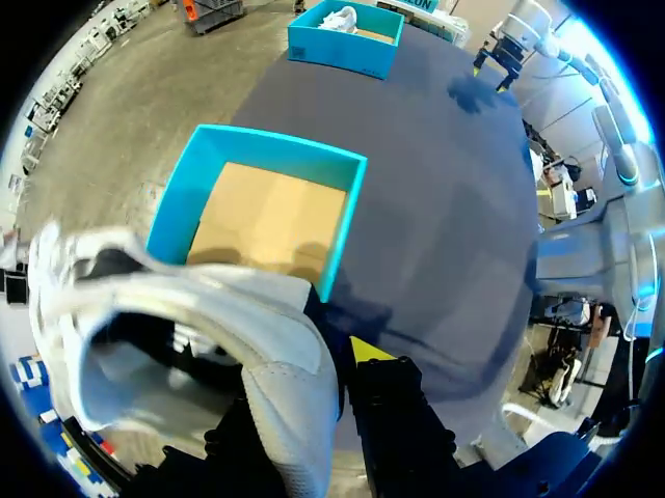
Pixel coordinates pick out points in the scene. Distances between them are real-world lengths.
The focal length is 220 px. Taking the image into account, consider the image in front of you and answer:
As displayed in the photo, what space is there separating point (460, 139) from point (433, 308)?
476 mm

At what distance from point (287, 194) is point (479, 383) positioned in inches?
27.12

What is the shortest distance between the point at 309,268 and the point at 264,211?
143 millimetres

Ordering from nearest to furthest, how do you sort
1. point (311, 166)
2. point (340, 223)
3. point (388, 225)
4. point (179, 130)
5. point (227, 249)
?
point (340, 223), point (311, 166), point (227, 249), point (388, 225), point (179, 130)

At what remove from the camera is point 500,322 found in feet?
1.46

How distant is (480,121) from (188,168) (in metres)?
0.83

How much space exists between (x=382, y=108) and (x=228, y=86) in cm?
167.4

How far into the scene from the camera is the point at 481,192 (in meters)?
0.47

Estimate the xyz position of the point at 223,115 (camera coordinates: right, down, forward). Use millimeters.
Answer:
(-814, -1055, 1282)

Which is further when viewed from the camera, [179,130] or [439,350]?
[179,130]

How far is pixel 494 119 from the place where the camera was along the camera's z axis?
521 millimetres

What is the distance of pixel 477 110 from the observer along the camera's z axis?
515 mm

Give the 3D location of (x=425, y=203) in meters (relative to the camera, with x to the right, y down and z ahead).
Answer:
(0.212, -0.113, 0.453)

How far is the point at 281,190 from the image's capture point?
1.381 ft

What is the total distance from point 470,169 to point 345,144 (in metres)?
0.35

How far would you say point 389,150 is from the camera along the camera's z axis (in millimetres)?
459

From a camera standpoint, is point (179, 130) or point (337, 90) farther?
point (179, 130)

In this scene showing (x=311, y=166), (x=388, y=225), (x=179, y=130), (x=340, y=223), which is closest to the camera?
(x=340, y=223)

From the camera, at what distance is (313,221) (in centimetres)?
42.0

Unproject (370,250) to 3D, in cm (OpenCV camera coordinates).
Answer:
(7.8, -0.7, 43.1)

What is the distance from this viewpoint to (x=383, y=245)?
43.4 centimetres

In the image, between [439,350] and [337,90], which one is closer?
[439,350]

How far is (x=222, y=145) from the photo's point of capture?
0.35 meters
